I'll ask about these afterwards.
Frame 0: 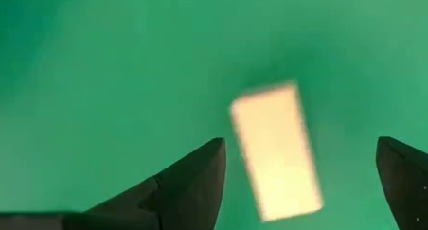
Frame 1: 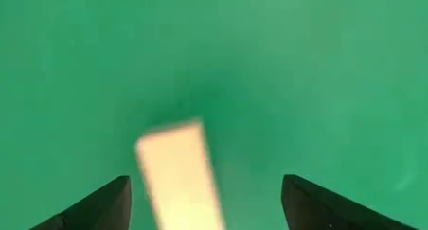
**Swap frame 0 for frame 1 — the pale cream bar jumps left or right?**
Left.

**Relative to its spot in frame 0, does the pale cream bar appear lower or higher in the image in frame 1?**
Lower.

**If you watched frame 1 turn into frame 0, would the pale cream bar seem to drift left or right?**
Right.

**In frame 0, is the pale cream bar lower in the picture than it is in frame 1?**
No.

